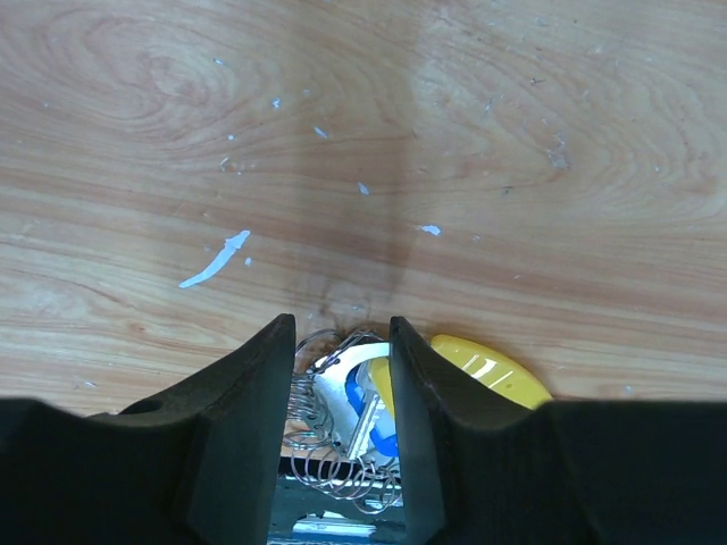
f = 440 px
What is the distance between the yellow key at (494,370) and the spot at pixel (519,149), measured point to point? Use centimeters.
Around 8.6 centimeters, point to point.
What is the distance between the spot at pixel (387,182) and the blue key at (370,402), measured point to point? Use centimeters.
Around 9.1 centimeters, point to point.
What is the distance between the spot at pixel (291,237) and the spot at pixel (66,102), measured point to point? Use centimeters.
Around 7.0 centimeters, point to point.
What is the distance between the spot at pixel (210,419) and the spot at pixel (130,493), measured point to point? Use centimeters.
Around 1.9 centimeters, point to point.
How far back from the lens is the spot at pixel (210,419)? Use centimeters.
6.6 centimeters, roughly.
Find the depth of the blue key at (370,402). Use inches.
I'd estimate 7.0 inches.
